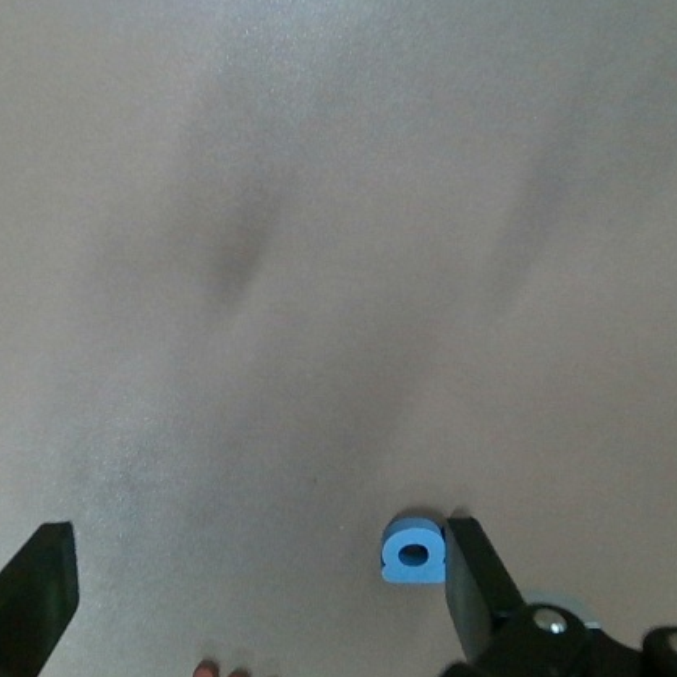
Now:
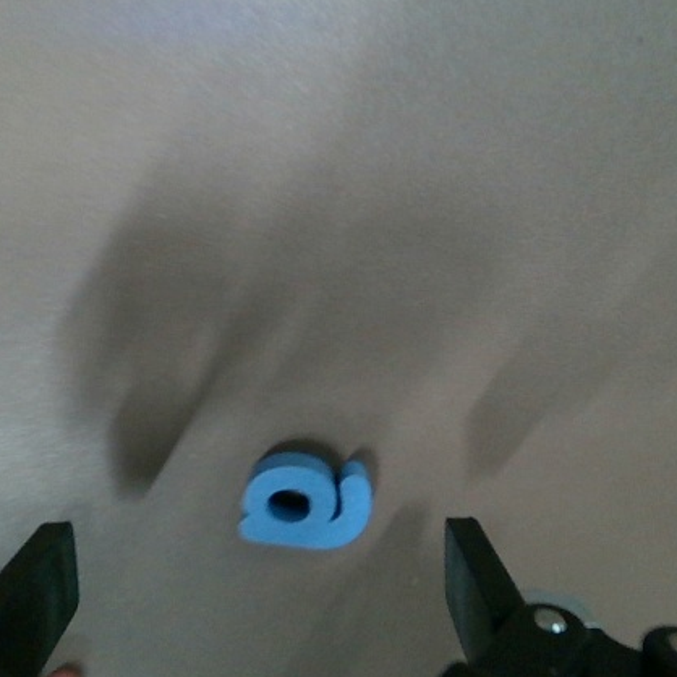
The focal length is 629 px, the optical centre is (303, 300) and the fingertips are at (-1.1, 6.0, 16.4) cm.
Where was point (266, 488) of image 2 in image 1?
[396, 544]
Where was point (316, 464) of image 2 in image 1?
[429, 524]
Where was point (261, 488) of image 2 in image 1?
[393, 545]
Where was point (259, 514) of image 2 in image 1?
[394, 562]
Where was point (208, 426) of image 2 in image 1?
[349, 507]
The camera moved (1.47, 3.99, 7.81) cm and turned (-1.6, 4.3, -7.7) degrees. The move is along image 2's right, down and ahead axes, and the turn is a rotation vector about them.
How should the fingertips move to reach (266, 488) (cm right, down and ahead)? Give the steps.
In image 1: (396, 544)
Lens distortion: small
Corrected for the turn = (396, 544) rotated by (1.6, -4.3, 7.7) degrees = (316, 530)
Parallax in x = 316 - 266 = 50 px
Pixels from centre = 316 - 303 = 13 px
Depth = (focal length * move right - pixels from centre * move ahead) / parallax = (629 * 1.47 - 13 * 7.81) / 50 = (924.63 - 101.53) / 50 = 823.1 / 50 = 16.5 cm
Right of the camera = (x - centre x) * depth / focal length = (266 - 303) * 16.5 / 629 = -1.0 cm
Down from the camera = (y - centre y) * depth / focal length = (488 - 300) * 16.5 / 629 = 4.9 cm
Offset = (right, down, depth) - fingertips = (-1.0, 4.9, 16.5) - (-1.1, 6.0, 16.4) = (0.1, -1.1, 0.1) cm
Is that point where the fingertips would close? maybe
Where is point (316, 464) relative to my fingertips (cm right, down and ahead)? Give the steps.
In image 1: (429, 524)
Lens distortion: small
Corrected for the turn = (429, 524) rotated by (1.6, -4.3, 7.7) degrees = (350, 514)
Parallax in y = 514 - 464 = 50 px
Pixels from centre = 514 - 300 = 214 px
Depth = (focal length * move down - pixels from centre * move ahead) / parallax = (629 * 3.99 - 214 * 7.81) / 50 = (2509.71 - 1671.34) / 50 = 838.37 / 50 = 16.8 cm
Right of the camera = (x - centre x) * depth / focal length = (316 - 303) * 16.8 / 629 = 0.3 cm
Down from the camera = (y - centre y) * depth / focal length = (464 - 300) * 16.8 / 629 = 4.4 cm
Offset = (right, down, depth) - fingertips = (0.3, 4.4, 16.8) - (-1.1, 6.0, 16.4) = (1.4, -1.6, 0.4) cm
Is that point where the fingertips would close? maybe
